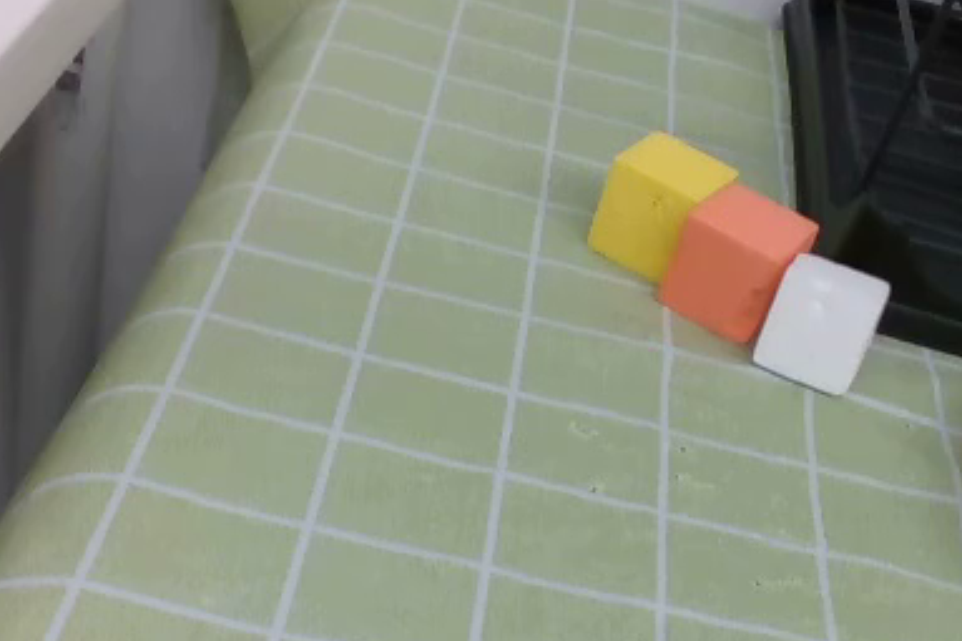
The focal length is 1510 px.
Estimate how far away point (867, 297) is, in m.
0.491
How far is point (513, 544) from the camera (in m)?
0.407
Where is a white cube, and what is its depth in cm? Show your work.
Location: (825, 310)
Edge pixels: (798, 380), (843, 268)
Size in pixels = sqrt((843 - 798)**2 + (380 - 268)**2) = 121 px
Physical size ~ 3.9 cm
Depth = focal length * physical size / size in pixels = 1510 * 3.9 / 121 = 48.7 cm
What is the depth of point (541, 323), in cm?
49.4
